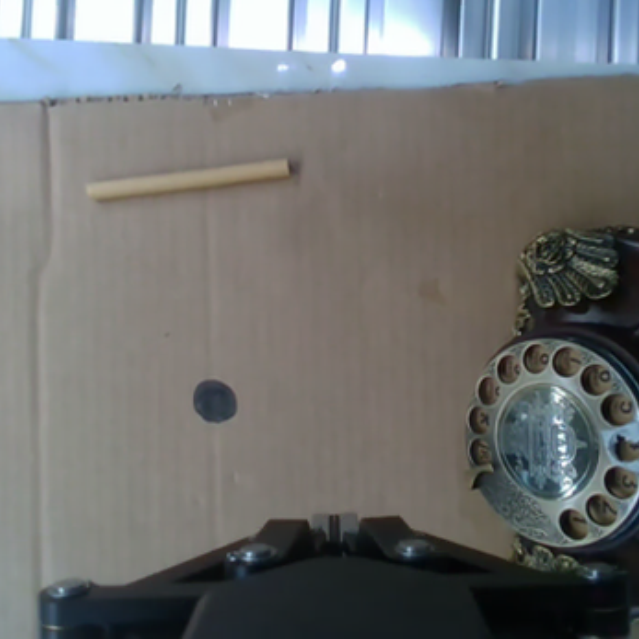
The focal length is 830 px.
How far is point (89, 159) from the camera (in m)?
0.42
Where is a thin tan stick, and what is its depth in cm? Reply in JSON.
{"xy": [188, 179], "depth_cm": 41.9}
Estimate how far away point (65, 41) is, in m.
0.43
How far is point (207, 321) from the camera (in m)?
0.42
